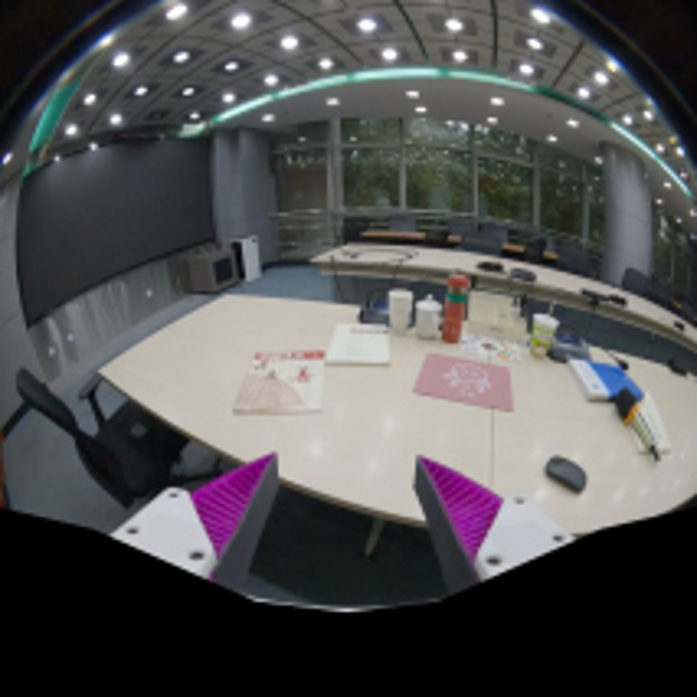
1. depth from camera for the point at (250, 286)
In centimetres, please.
420.5 centimetres
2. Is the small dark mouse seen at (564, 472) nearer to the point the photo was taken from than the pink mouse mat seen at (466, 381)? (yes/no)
Yes
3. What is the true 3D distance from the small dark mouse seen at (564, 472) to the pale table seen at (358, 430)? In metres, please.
0.450 metres
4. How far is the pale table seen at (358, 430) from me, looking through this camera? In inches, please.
23.0 inches
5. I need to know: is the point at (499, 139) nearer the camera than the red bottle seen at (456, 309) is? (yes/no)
No
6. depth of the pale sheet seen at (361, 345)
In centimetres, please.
89.7 centimetres
